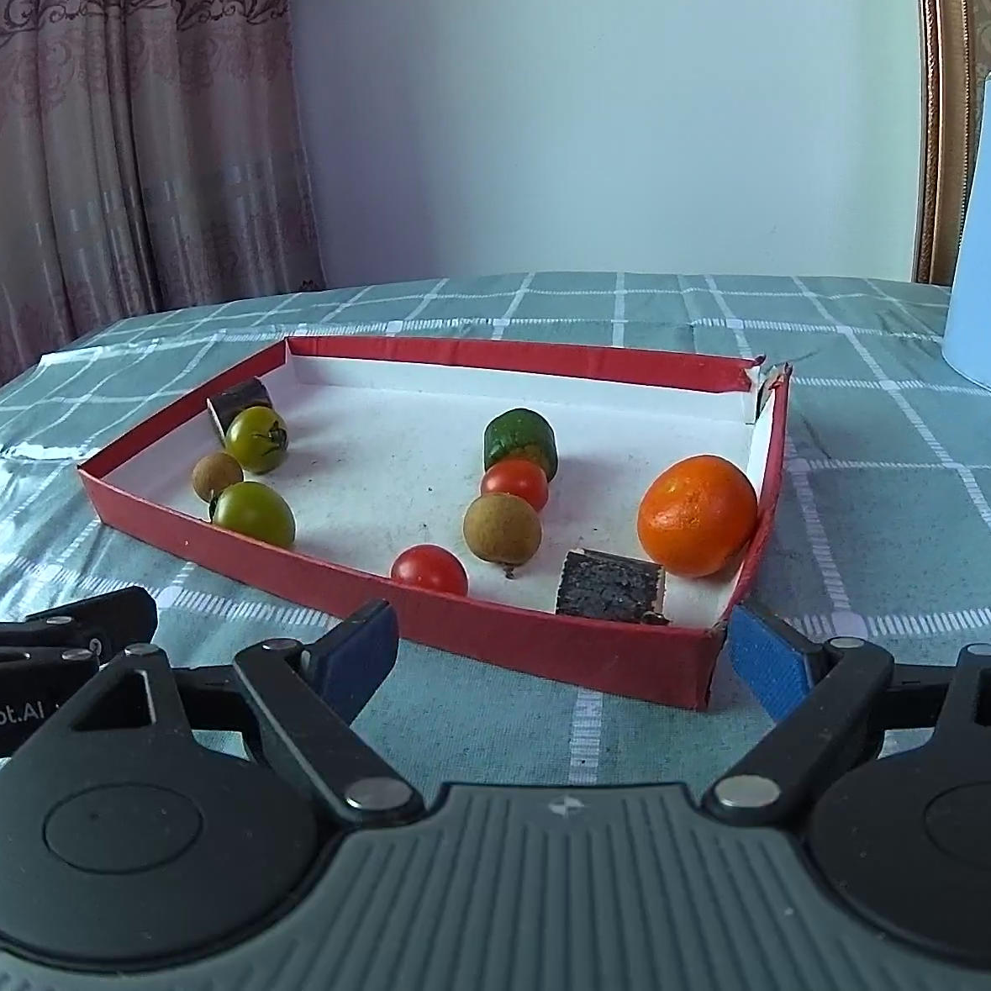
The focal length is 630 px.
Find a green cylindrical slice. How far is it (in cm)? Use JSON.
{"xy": [517, 434], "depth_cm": 27.0}
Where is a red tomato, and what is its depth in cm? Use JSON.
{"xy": [508, 477], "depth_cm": 25.6}
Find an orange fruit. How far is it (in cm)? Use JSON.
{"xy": [694, 519], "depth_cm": 20.7}
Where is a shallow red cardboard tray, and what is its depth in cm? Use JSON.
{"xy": [666, 666], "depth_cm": 16.8}
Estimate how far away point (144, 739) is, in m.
0.056
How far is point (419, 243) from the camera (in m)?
1.232
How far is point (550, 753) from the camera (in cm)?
16.8
